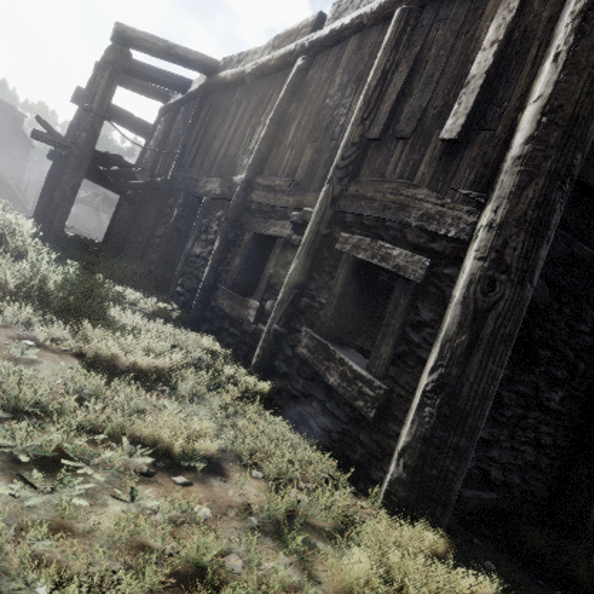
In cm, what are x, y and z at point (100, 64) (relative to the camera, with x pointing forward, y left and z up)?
(1098, 454, 529)

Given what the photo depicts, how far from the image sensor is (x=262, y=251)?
697 cm

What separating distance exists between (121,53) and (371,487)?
426 inches

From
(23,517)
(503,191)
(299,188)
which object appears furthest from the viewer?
(299,188)

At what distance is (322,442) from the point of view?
4227mm

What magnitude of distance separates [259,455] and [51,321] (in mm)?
3061

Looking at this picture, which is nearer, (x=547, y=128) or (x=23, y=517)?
(x=23, y=517)

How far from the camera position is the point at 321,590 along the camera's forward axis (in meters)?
2.25

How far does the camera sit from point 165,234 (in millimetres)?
10611

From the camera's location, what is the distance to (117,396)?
3608 mm

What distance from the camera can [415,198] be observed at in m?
4.35

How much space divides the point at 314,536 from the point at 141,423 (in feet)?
4.56

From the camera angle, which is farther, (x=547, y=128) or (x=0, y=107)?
(x=0, y=107)

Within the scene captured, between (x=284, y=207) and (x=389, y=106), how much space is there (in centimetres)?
196

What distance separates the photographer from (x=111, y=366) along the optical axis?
13.4 ft

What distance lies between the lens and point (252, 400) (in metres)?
4.84

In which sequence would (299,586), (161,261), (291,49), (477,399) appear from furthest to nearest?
(161,261), (291,49), (477,399), (299,586)

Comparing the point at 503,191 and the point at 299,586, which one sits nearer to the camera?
the point at 299,586

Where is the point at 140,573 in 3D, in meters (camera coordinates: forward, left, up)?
(1.79, 0.65, -1.15)

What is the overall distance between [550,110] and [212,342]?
4.76m

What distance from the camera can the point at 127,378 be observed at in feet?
12.9

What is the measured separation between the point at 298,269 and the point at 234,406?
1.83m

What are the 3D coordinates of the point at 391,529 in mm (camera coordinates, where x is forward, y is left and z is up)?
(2878, -617, -1532)
